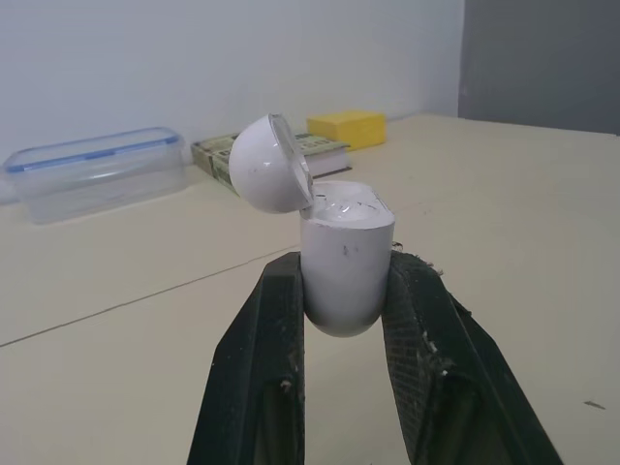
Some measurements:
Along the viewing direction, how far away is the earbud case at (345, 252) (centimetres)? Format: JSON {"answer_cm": 7.6}
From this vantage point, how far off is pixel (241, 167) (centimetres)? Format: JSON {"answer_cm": 7.5}
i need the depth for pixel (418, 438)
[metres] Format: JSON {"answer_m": 0.066}
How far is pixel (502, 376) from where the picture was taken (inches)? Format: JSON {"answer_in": 2.4}
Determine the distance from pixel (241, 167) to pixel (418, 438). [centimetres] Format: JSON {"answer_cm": 5.9}
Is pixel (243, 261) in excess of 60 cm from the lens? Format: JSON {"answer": false}
